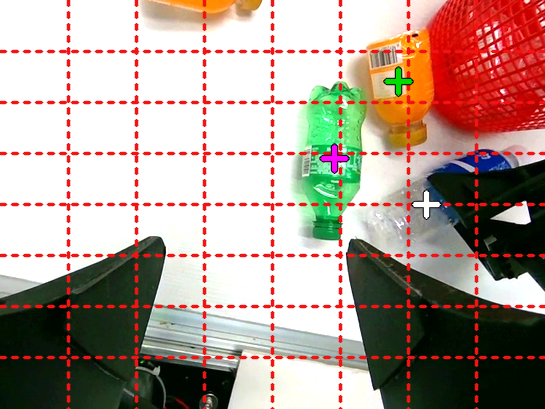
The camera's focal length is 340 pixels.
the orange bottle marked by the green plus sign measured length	0.112 m
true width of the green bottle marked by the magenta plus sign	0.058 m
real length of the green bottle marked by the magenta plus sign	0.158 m
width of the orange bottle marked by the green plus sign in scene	0.058 m
